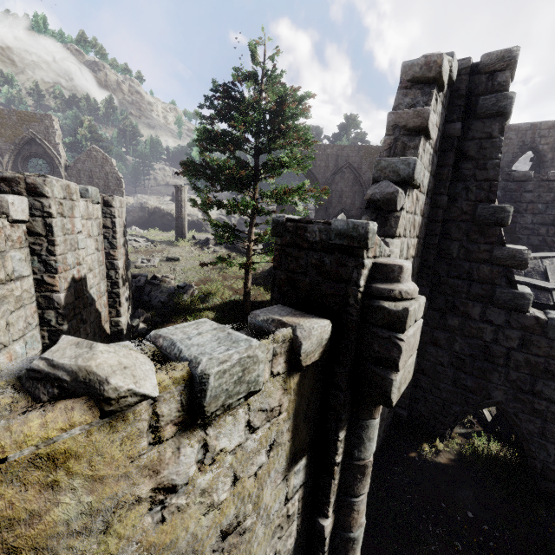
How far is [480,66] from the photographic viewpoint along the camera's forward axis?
251 inches

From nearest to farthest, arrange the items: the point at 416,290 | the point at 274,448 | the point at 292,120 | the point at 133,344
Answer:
the point at 133,344, the point at 274,448, the point at 416,290, the point at 292,120

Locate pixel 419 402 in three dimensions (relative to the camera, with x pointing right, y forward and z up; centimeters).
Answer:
(410, 802, -362)

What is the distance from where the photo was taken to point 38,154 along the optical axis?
21078 mm

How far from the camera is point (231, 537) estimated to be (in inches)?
102

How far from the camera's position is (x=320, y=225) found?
338 cm

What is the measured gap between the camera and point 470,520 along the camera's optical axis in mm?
5992

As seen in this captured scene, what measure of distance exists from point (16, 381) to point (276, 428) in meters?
2.19

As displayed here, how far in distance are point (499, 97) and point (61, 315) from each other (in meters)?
10.2

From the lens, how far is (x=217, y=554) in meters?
2.47

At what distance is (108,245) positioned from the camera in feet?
29.1

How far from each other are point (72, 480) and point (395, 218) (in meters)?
5.19

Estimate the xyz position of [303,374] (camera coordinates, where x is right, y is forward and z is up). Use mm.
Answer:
(285, 3096, -1079)

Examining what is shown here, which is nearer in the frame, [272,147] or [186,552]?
[186,552]

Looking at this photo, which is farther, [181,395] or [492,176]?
[492,176]

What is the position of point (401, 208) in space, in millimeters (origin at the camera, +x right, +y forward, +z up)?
(2230, 4973, 1235)

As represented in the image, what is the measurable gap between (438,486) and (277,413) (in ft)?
21.4

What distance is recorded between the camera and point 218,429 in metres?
2.18

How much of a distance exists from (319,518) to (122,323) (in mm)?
8428

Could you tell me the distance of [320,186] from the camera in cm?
2414

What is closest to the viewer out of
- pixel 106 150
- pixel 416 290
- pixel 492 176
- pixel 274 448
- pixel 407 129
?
pixel 274 448

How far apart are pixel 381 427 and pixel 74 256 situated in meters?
8.03
